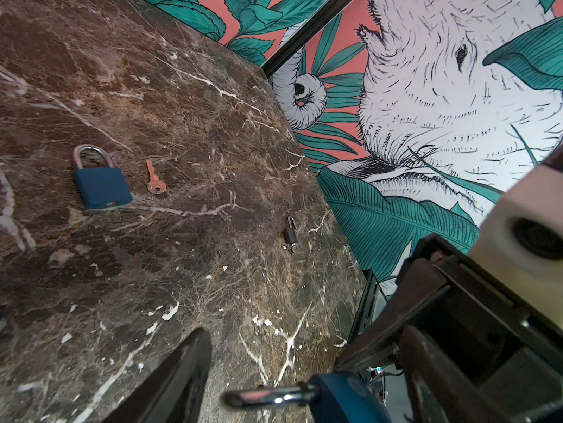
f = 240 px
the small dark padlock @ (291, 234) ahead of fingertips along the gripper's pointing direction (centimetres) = 33.7
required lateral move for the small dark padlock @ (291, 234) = left
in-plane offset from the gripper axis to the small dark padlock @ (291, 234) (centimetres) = 2.3 to the left, then 17.6 down
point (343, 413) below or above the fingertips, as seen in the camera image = below
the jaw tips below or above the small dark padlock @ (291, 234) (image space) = below
